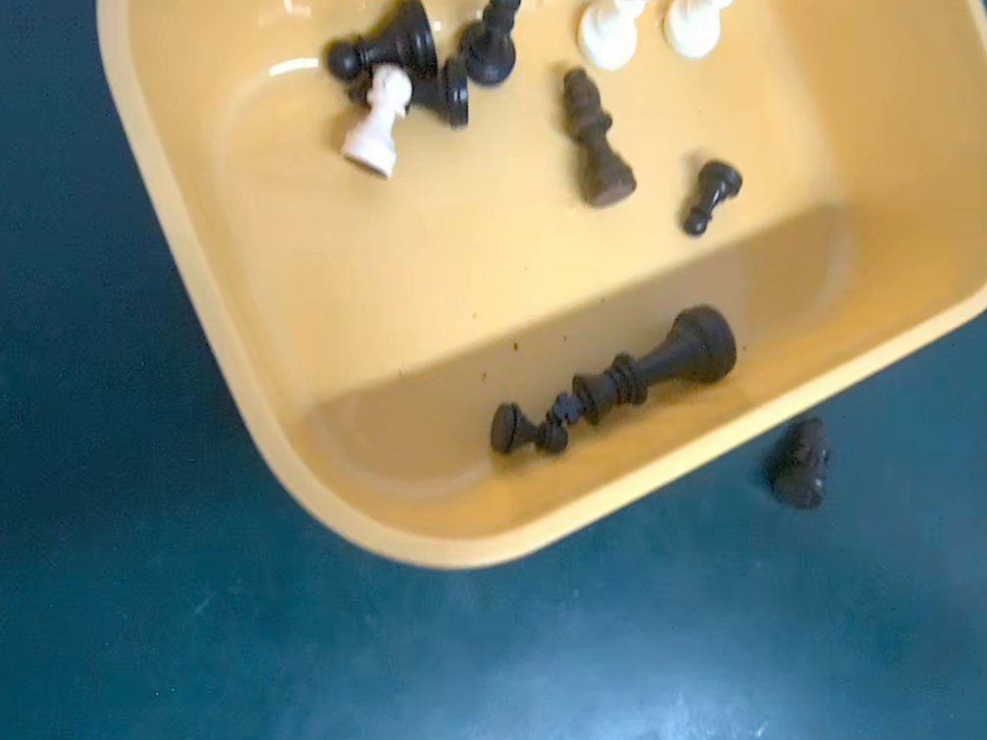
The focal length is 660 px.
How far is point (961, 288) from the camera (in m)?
0.20
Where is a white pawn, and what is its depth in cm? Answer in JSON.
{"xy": [697, 9], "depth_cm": 23.4}
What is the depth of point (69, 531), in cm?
18.0
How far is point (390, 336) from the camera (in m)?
0.20
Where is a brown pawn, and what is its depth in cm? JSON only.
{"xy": [604, 177], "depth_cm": 21.7}
